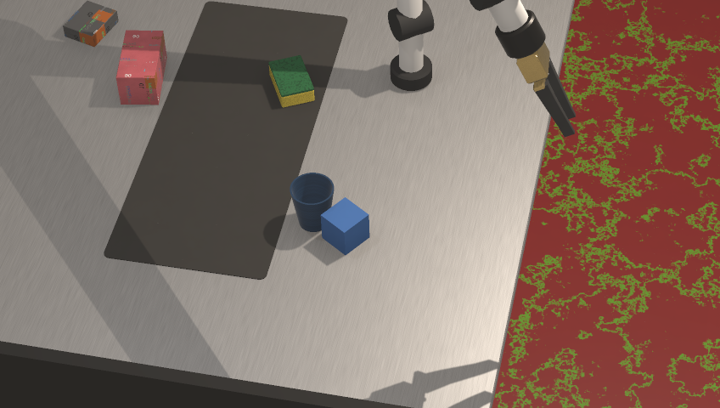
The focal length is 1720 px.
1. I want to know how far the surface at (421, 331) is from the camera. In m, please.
2.79
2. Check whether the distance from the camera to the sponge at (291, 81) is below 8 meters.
yes
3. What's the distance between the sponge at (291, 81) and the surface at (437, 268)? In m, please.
0.50
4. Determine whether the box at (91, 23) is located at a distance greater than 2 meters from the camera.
yes
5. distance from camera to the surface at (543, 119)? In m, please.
3.11
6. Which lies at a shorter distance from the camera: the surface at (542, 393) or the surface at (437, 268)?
surface at (437, 268)
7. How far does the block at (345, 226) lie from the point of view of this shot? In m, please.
2.87
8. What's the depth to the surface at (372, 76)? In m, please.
3.20
